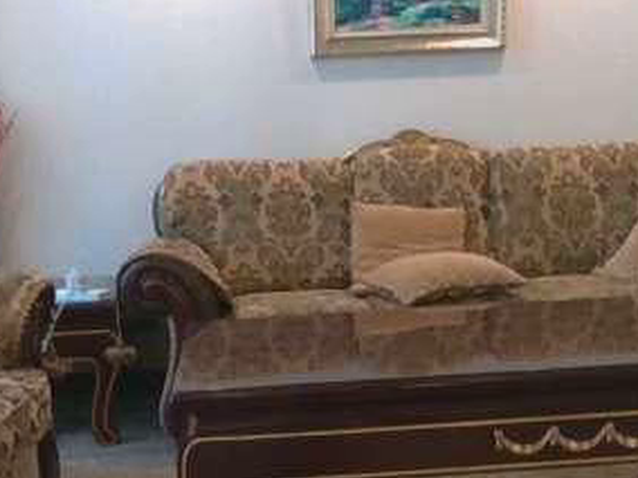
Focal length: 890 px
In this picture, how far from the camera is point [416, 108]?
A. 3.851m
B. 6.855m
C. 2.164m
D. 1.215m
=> A.
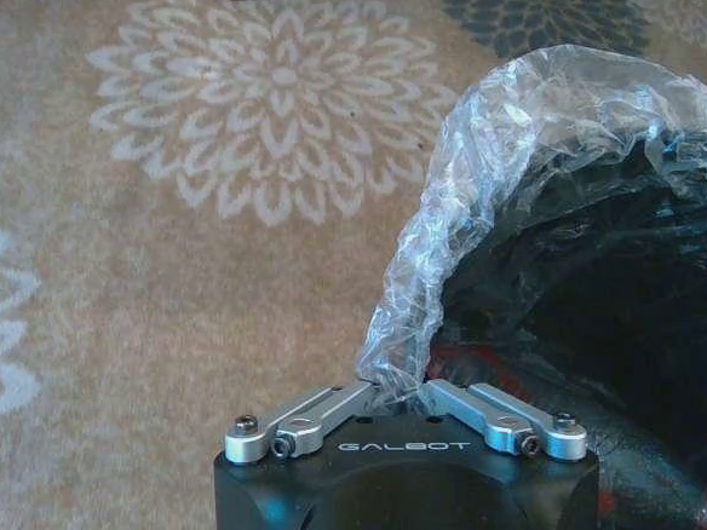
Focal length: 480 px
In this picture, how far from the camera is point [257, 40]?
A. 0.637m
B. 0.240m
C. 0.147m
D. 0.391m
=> A.
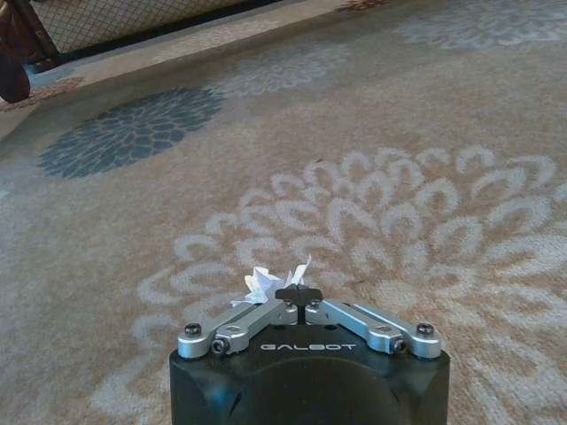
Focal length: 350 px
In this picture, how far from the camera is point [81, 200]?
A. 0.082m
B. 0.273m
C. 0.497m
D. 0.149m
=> C.
